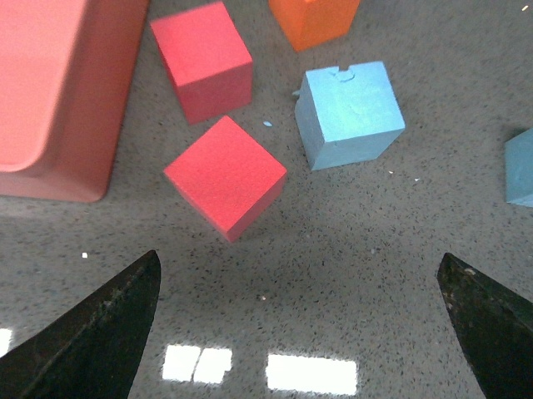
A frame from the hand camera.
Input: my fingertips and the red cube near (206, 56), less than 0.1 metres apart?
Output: No
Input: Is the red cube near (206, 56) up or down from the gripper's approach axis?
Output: Up
